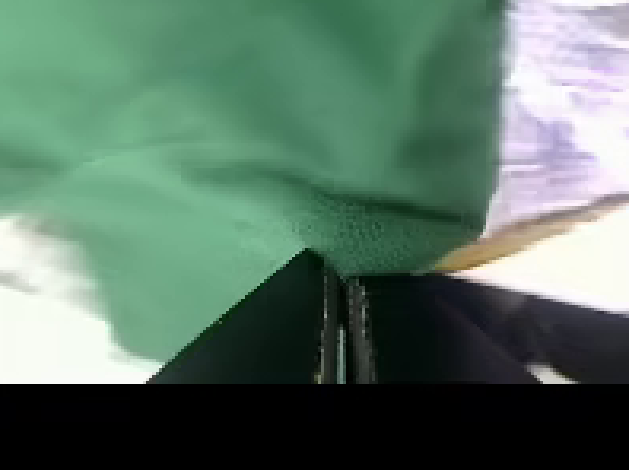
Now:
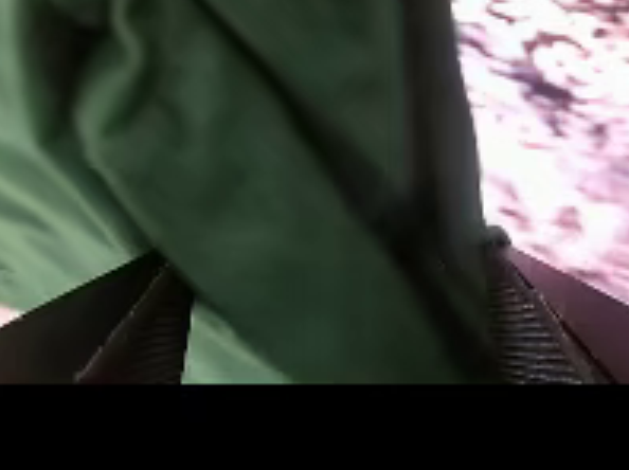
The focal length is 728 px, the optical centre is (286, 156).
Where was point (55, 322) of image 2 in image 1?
on the gripper
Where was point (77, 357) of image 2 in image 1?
on the gripper
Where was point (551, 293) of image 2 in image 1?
on the gripper
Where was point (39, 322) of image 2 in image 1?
on the gripper
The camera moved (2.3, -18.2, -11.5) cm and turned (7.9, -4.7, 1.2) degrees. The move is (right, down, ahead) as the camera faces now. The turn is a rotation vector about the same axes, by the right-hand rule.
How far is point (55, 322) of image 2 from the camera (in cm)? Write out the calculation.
Same point in image 1: it moves with the camera, so can't triangulate
Estimated depth ≈ 12.1 cm
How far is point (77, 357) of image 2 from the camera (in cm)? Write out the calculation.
Same point in image 1: it moves with the camera, so can't triangulate
Estimated depth ≈ 11.9 cm
